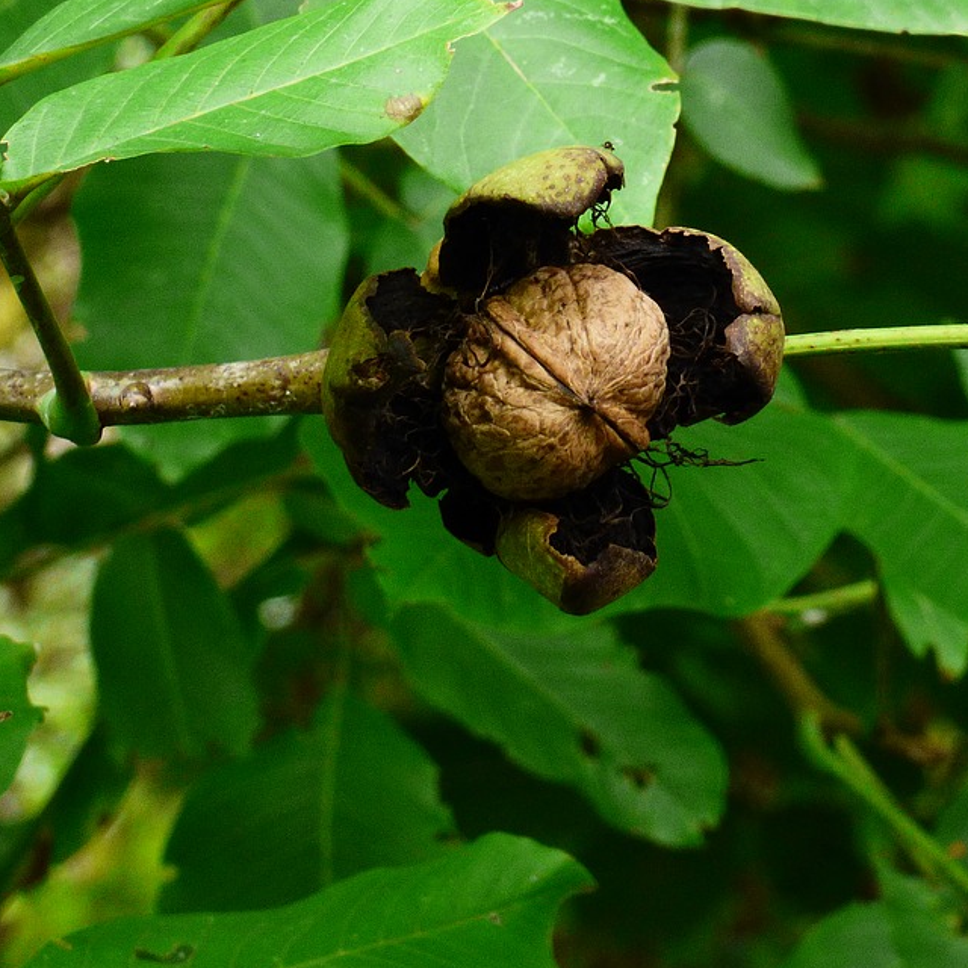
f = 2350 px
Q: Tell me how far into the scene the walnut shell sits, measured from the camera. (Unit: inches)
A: 12.7
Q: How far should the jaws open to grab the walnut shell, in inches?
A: 1.2
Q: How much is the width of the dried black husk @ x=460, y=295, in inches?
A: 2.5
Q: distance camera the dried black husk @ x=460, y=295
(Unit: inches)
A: 13.4
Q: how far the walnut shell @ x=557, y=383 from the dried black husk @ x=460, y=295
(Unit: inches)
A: 1.0
